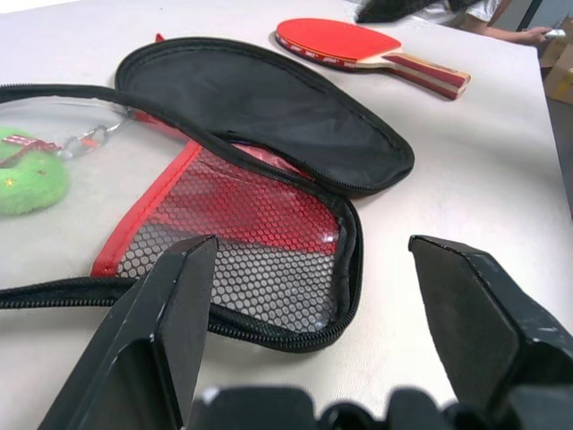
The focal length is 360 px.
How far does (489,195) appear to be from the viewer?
10.45 inches

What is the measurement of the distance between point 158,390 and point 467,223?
231mm

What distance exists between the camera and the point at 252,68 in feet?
1.203

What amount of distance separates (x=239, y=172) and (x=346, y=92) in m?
0.195

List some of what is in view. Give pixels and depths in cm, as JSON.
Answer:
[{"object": "table tennis paddle", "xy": [336, 41], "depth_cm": 45.5}]

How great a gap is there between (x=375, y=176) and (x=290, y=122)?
0.291 ft

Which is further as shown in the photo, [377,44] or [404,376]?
[377,44]

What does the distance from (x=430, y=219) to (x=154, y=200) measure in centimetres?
17.6

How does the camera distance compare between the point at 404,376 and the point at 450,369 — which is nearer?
the point at 450,369

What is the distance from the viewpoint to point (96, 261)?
0.162 metres

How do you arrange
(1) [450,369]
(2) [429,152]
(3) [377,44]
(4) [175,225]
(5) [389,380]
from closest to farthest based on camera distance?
1. (1) [450,369]
2. (5) [389,380]
3. (4) [175,225]
4. (2) [429,152]
5. (3) [377,44]

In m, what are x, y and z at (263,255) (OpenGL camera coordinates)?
(-0.012, -0.020, -0.187)

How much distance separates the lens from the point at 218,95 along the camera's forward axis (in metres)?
0.312

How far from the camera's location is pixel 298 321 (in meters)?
0.162

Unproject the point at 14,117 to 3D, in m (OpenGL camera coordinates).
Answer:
(-0.194, 0.071, -0.248)

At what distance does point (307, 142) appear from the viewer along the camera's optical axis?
26.8 centimetres

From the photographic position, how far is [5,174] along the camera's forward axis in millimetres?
205

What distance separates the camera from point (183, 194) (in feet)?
0.676
